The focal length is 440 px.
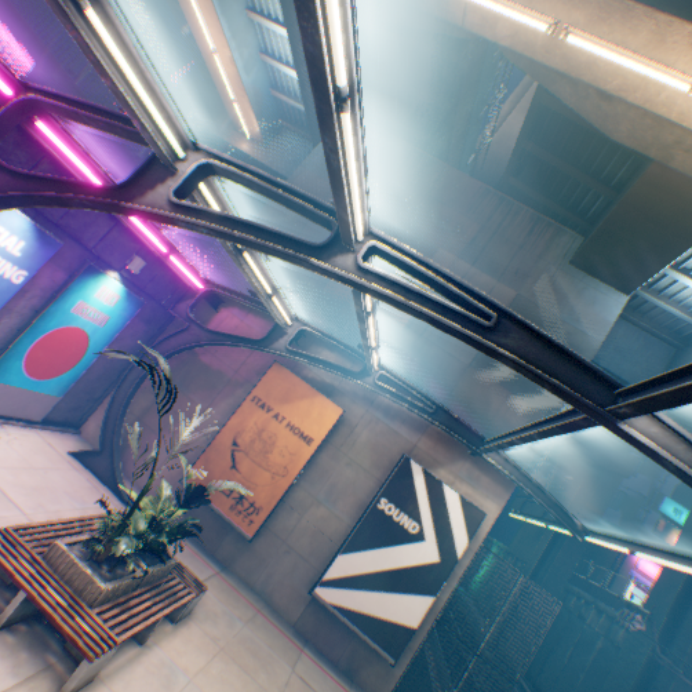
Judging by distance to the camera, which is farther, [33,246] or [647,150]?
[33,246]

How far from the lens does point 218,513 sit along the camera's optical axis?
13378 millimetres

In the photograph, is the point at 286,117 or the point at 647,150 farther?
the point at 286,117

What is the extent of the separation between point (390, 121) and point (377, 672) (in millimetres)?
17585

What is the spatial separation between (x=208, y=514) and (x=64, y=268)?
310 inches

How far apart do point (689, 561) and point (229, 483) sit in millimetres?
8435

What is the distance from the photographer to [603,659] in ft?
71.6

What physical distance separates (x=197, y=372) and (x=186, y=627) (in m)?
7.58

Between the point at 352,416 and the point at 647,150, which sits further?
the point at 352,416

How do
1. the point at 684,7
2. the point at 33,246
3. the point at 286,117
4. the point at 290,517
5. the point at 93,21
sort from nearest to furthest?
1. the point at 93,21
2. the point at 684,7
3. the point at 33,246
4. the point at 290,517
5. the point at 286,117

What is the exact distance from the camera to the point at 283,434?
42.6ft

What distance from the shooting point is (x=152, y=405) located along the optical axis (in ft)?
47.6

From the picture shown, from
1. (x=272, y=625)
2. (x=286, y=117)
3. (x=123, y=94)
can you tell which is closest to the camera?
(x=123, y=94)

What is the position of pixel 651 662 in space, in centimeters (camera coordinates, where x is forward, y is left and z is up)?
(1550, -1076, -1112)

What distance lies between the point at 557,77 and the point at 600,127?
1.39 meters

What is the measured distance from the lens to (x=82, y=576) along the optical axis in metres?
6.97

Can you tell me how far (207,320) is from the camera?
15.2m

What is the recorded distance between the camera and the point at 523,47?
7.93 meters

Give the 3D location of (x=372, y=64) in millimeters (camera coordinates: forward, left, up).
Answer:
(14829, -931, 9615)

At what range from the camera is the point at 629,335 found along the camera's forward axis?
17302 millimetres

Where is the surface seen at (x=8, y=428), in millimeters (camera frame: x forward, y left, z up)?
(11605, 8664, -2101)

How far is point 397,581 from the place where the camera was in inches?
458

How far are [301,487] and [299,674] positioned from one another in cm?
451
